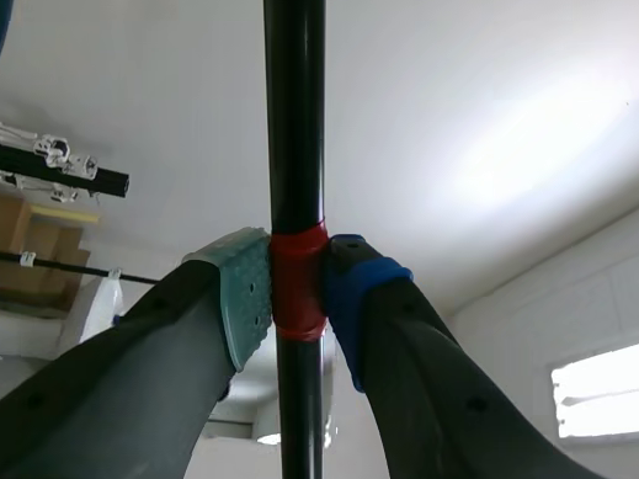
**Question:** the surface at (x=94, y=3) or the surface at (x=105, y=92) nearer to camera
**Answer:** surface at (x=94, y=3)

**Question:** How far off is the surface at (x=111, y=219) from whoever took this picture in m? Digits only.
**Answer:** 2.19

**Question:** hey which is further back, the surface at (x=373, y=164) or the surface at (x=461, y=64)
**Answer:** surface at (x=373, y=164)

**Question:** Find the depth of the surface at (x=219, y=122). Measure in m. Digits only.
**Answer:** 1.55

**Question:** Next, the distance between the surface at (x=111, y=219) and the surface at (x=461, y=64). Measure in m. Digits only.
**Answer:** 1.65

